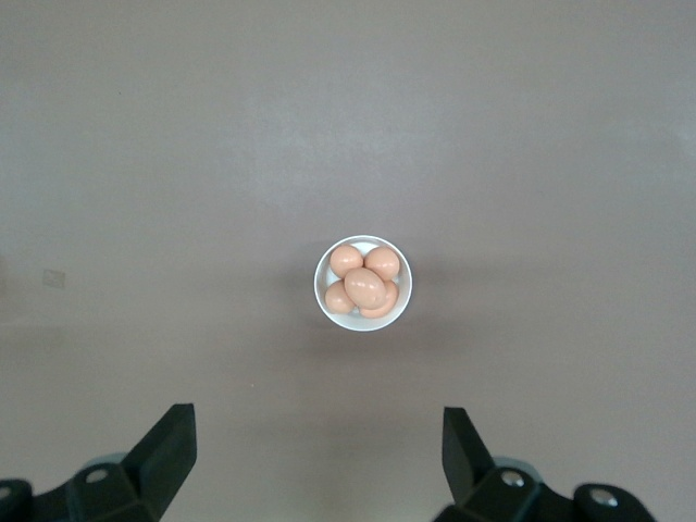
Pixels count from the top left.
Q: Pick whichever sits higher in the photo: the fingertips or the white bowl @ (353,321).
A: the white bowl @ (353,321)
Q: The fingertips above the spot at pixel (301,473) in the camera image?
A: yes
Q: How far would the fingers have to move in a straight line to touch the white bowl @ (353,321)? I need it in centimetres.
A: 36.1 cm
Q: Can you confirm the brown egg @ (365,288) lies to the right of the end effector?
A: yes
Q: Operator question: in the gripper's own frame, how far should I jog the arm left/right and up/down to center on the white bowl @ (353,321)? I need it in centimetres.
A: right 1.8 cm, down 5.5 cm
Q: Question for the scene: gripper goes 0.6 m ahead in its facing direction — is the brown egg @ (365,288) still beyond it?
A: no
